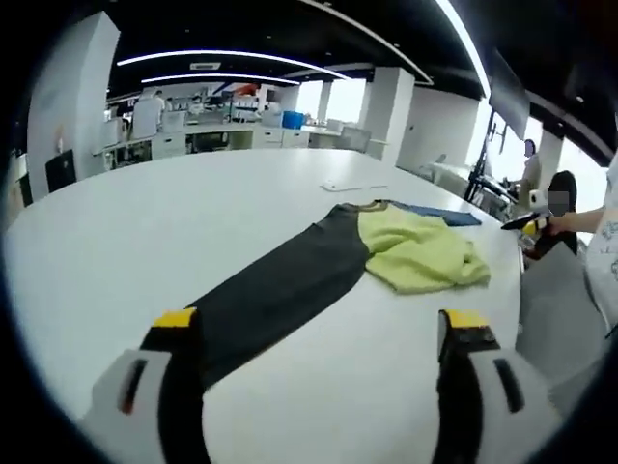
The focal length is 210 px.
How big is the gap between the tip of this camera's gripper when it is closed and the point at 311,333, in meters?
0.102

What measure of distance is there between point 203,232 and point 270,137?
7.379ft

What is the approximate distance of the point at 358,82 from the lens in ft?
15.246

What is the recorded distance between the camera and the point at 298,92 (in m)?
6.040

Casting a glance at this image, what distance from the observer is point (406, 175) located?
1.000 m

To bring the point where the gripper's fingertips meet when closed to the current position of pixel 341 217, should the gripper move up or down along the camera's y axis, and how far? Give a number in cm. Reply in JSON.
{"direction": "up", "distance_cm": 7.1}

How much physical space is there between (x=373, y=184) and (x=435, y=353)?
2.025 ft

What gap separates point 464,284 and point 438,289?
0.081m

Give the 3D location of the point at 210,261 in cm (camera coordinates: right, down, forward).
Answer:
(-15.9, 4.9, 26.7)

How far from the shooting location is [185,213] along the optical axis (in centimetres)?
35.9

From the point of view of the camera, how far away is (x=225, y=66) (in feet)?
13.505

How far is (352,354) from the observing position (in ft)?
0.604

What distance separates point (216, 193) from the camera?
455 millimetres

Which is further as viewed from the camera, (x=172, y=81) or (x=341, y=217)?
(x=172, y=81)

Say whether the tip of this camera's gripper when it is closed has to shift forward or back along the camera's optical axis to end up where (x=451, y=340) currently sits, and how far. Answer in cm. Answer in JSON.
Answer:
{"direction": "back", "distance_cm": 5.6}

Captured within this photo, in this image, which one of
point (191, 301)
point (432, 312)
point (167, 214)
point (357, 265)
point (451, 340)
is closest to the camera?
point (451, 340)

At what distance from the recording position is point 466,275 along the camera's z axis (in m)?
0.286

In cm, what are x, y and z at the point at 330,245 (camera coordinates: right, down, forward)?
(2.1, 2.9, 34.2)

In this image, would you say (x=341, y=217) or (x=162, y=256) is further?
(x=341, y=217)

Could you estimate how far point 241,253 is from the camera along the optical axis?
0.294 m

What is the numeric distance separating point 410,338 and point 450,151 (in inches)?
202.97

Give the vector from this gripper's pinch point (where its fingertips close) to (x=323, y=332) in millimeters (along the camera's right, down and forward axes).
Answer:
(8, 66, 82)

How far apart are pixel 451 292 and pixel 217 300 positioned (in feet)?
1.158

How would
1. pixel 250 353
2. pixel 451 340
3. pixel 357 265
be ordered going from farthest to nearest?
1. pixel 357 265
2. pixel 250 353
3. pixel 451 340

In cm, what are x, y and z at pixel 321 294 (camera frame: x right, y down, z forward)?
(0.4, 8.5, 25.2)

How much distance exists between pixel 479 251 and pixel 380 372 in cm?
45.5

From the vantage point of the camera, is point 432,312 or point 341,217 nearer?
point 432,312
